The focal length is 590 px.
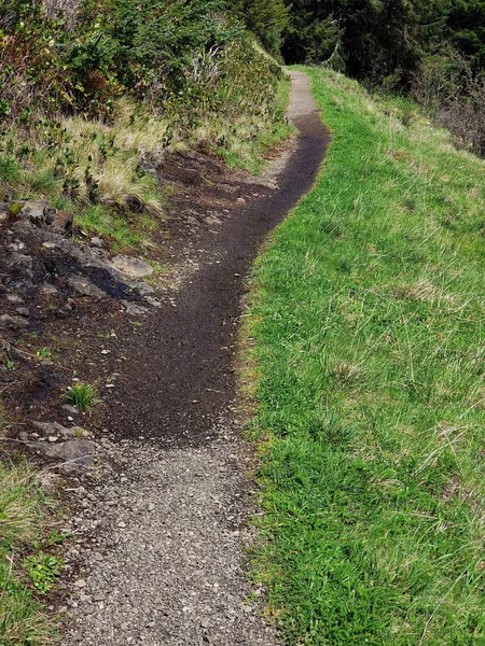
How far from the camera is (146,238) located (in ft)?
24.6

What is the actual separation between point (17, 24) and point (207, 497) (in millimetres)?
6533

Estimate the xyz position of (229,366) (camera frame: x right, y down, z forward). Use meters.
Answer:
(-0.12, 0.39, 5.23)

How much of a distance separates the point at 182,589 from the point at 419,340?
3866 millimetres

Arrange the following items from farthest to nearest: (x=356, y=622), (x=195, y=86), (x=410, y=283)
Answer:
(x=195, y=86) → (x=410, y=283) → (x=356, y=622)

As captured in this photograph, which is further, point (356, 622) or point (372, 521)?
point (372, 521)

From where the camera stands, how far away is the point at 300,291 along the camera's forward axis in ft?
21.4

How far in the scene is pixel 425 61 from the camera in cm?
3278

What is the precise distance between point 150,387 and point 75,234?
2.60 metres

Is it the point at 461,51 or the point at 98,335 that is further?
the point at 461,51

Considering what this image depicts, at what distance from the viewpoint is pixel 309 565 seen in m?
3.16

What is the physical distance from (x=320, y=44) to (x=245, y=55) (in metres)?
20.8

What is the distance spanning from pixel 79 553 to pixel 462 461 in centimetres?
264

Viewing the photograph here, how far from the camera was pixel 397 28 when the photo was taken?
33.8 meters

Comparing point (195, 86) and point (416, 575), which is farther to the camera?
point (195, 86)

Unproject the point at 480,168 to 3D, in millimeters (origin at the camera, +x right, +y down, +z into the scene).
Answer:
(6882, -4479, 16953)

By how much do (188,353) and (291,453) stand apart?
1.74 meters

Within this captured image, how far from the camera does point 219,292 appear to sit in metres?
6.70

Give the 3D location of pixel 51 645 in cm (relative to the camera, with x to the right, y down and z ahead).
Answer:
(-86, 145, 262)

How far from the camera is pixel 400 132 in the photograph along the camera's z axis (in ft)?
58.5

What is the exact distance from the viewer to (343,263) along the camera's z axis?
7.64m

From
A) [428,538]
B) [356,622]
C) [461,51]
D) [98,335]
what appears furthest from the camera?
[461,51]

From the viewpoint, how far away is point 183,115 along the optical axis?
11.2 m
